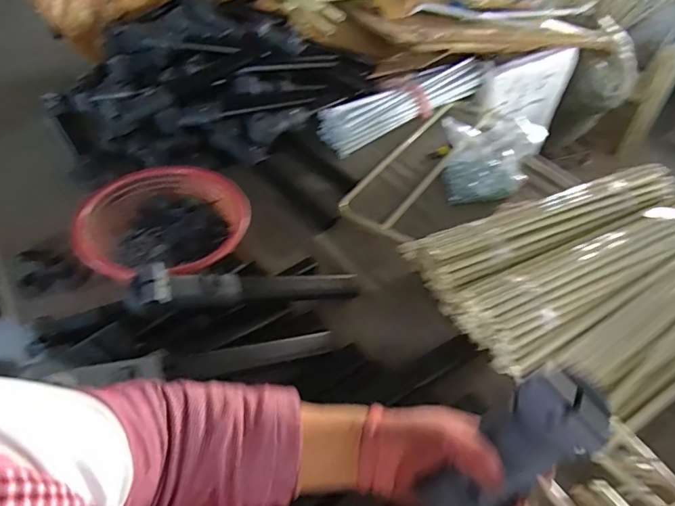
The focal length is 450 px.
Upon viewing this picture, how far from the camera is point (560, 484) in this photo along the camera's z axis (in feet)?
2.168

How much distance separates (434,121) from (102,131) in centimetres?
90.1

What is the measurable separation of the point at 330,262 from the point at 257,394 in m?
0.543

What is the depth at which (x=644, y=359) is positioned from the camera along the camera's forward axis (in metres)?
0.762

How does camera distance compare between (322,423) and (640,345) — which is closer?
(322,423)

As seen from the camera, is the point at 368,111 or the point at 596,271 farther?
the point at 368,111

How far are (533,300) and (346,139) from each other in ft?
2.109

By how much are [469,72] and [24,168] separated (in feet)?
4.185

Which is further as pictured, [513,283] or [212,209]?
[212,209]

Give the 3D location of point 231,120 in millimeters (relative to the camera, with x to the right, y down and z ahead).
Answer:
(-257, -323, 1108)

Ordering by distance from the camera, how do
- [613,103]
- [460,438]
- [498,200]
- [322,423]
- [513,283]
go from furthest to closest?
[613,103] → [498,200] → [513,283] → [322,423] → [460,438]

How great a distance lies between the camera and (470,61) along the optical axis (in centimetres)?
148.3

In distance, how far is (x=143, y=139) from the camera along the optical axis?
1086 millimetres

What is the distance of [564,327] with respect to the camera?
77.8 centimetres

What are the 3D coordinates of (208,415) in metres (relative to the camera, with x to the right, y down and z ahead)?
(-0.101, 0.127, 0.357)

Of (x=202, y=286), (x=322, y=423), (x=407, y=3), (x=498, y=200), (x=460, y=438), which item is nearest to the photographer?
(x=460, y=438)

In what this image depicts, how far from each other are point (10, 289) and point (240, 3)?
1.097m

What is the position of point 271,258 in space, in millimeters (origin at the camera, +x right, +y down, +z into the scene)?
(-130, 12, 891)

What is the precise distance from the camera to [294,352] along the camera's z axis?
0.752 metres

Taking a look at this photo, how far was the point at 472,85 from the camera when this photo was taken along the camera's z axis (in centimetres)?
146.1

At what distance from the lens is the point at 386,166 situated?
119.7 centimetres

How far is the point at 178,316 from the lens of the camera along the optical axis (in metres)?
0.735

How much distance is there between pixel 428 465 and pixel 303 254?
59.3cm
